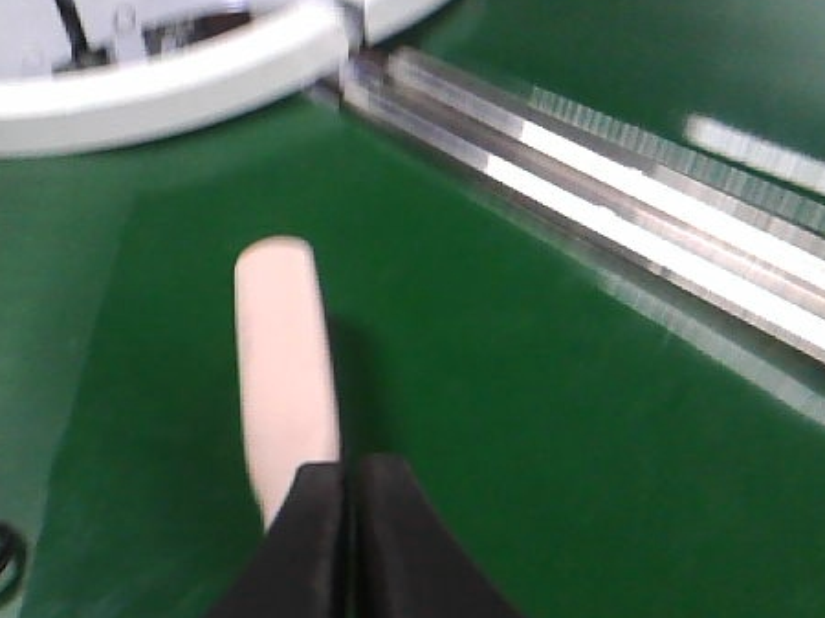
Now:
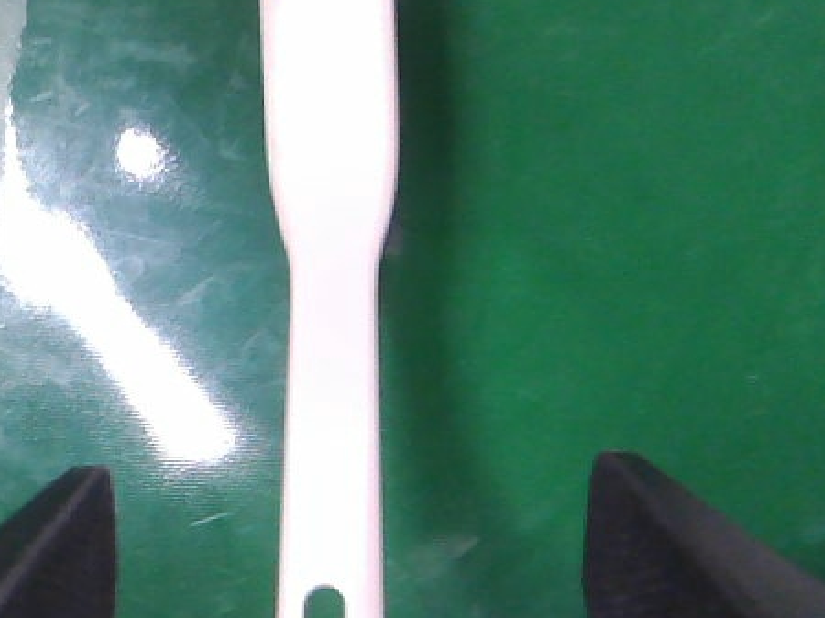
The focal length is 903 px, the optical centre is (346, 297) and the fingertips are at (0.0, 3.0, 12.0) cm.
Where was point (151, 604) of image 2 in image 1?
out of view
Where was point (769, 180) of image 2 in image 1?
[630, 465]
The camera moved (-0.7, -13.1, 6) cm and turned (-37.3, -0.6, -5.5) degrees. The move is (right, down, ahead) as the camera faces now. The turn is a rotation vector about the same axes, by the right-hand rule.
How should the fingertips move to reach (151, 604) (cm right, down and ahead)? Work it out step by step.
Same point in image 1: out of view, so can't triangulate
Estimated depth: about 29.3 cm
Right of the camera = (x - centre x) * depth / focal length = (151 - 346) * 29.3 / 903 = -6.3 cm
Down from the camera = (y - centre y) * depth / focal length = (604 - 297) * 29.3 / 903 = 10.0 cm
From the fingertips = (right, down, depth) - fingertips = (-6.3, 10.0, 29.3) - (0.0, 3.0, 12.0) = (-6.3, 7.0, 17.3) cm
If I closed now, would that point be between the fingertips? no
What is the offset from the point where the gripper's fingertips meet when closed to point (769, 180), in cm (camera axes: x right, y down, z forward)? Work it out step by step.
Same point in image 1: (630, 465)
Lens distortion: small
With the camera's turn undone = (630, 465) rotated by (37.3, 0.6, 5.5) degrees = (679, -126)
Parallax in y = -126 - 180 = -306 px
Pixels from centre = -126 - 297 = -423 px
Depth = (focal length * move down - pixels from centre * move ahead) / parallax = (903 * (-13.1) - (-423) * 6) / (-306) = (-11829.3 - (-2538)) / (-306) = -9291.3 / (-306) = 30.4 cm
Right of the camera: about 14.0 cm
Down from the camera: about -3.9 cm
From the fingertips = (right, down, depth) - fingertips = (14.0, -3.9, 30.4) - (0.0, 3.0, 12.0) = (14.0, -6.9, 18.4) cm
If I closed now, would that point be between the fingertips? no
